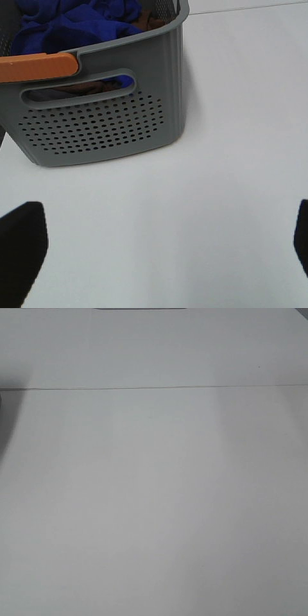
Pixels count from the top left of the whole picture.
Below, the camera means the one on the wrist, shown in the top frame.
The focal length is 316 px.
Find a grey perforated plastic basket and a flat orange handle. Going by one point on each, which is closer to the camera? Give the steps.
Grey perforated plastic basket: pixel (96, 122), depth ~ 38.5 cm
Flat orange handle: pixel (22, 67), depth ~ 29.8 cm
Comparison: 29.8 < 38.5
Closer: flat orange handle
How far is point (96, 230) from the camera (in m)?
0.39
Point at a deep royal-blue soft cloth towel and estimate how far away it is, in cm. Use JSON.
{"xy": [77, 22], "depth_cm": 53.8}
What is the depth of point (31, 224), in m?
0.11
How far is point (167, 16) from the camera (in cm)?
50.4
